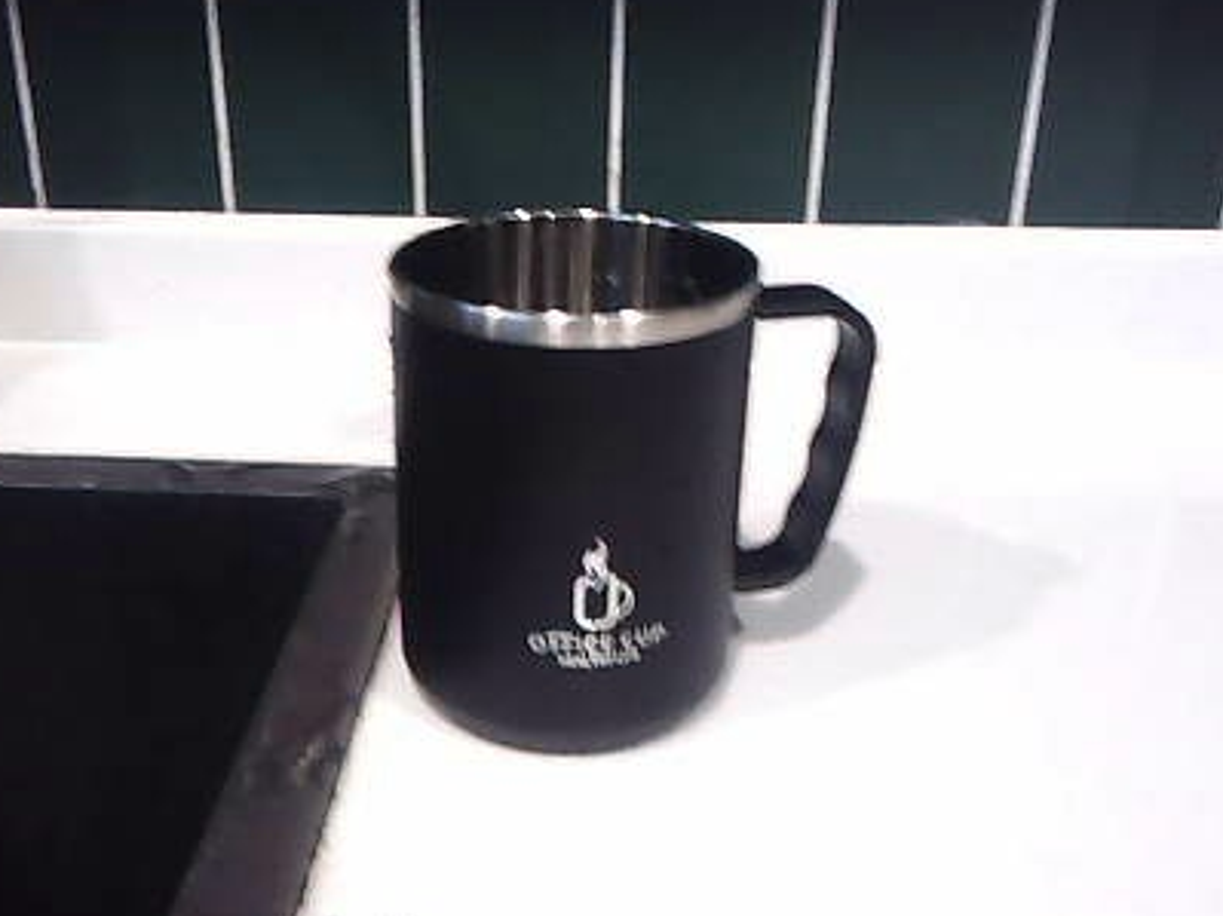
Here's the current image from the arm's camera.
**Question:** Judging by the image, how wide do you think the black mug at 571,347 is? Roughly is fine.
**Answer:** 11 cm, roughly.

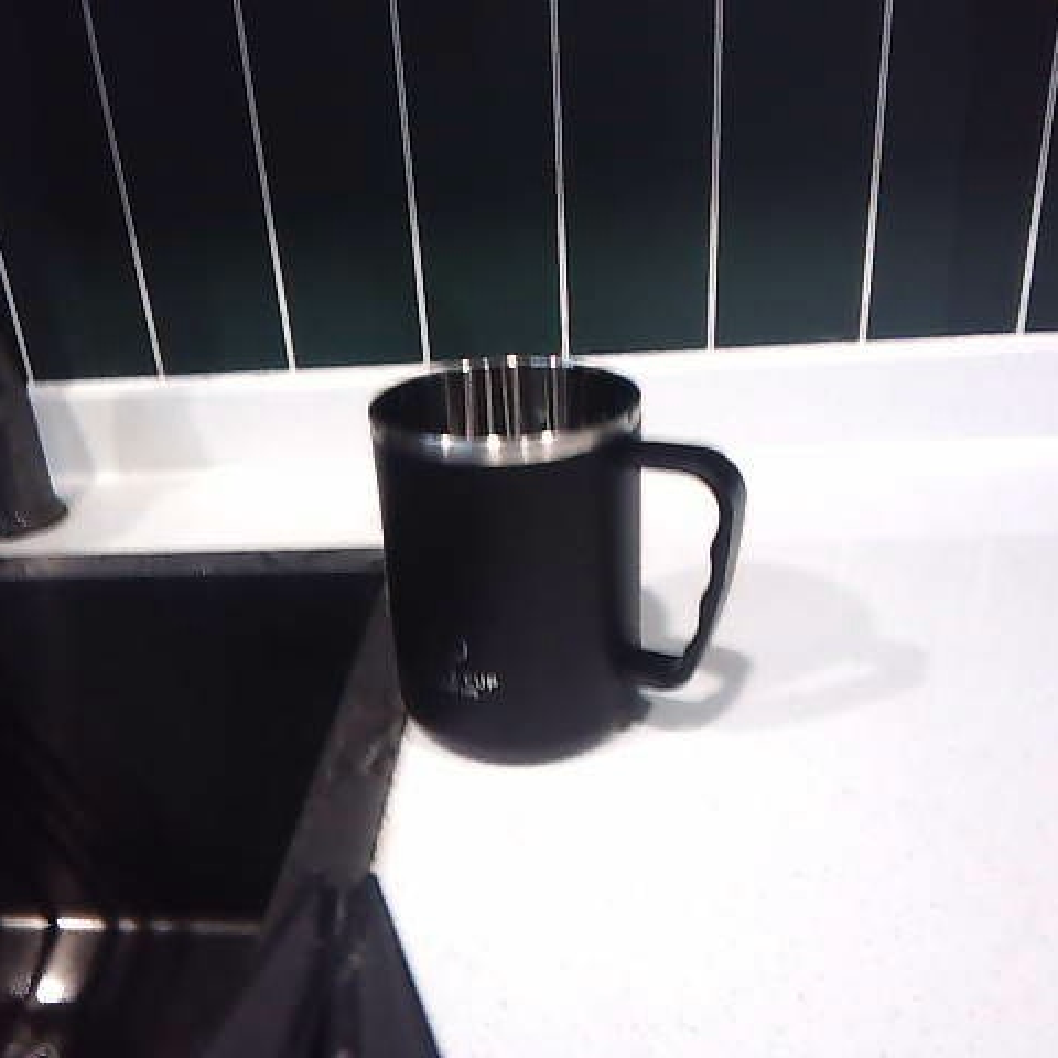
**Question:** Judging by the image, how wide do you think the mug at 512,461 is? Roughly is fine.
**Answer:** 11 cm, roughly.

